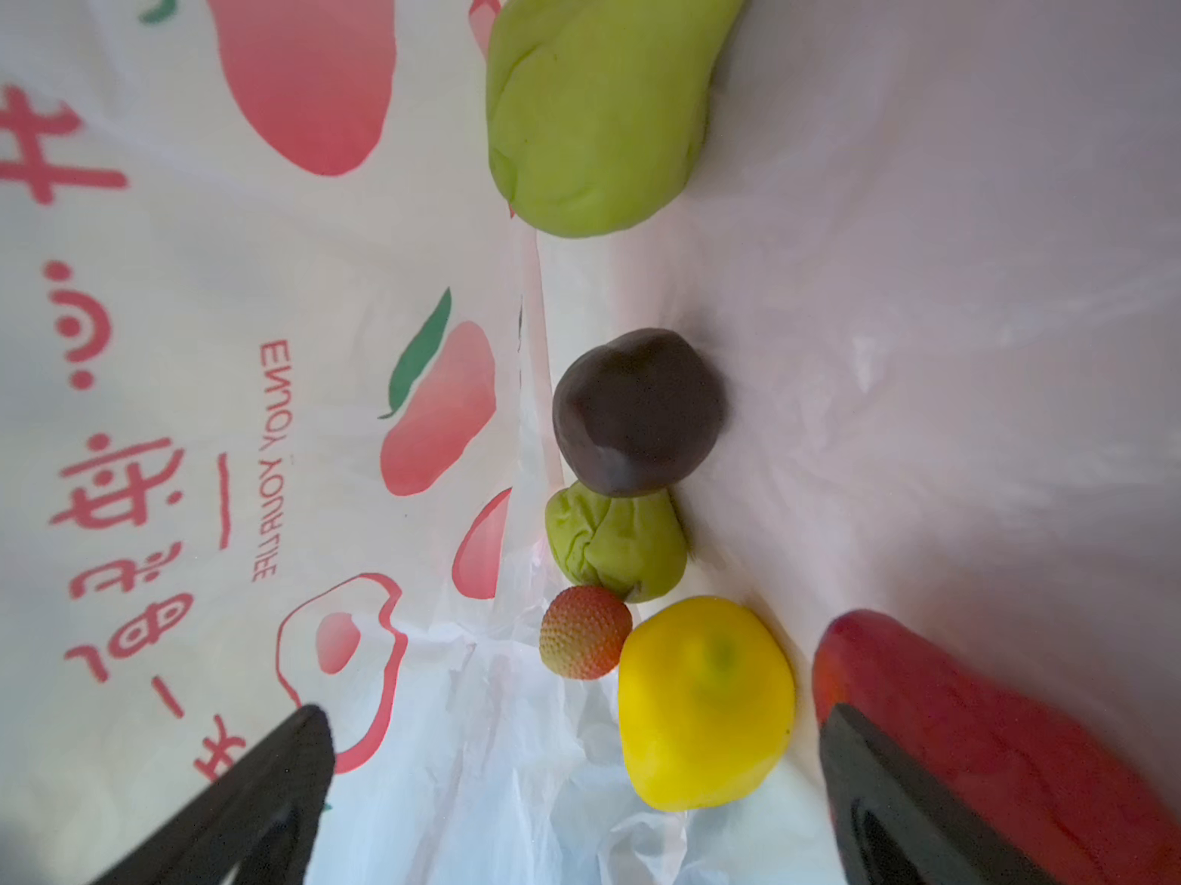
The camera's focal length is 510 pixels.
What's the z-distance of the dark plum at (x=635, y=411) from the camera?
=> From the lens, the dark plum at (x=635, y=411) is about 169 mm away.
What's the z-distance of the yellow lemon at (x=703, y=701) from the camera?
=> From the lens, the yellow lemon at (x=703, y=701) is about 170 mm away.
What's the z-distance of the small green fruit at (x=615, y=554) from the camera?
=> From the lens, the small green fruit at (x=615, y=554) is about 221 mm away.
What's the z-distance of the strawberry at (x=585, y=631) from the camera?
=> From the lens, the strawberry at (x=585, y=631) is about 212 mm away.
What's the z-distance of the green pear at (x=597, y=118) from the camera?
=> From the lens, the green pear at (x=597, y=118) is about 133 mm away.
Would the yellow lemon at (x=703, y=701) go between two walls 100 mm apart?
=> yes
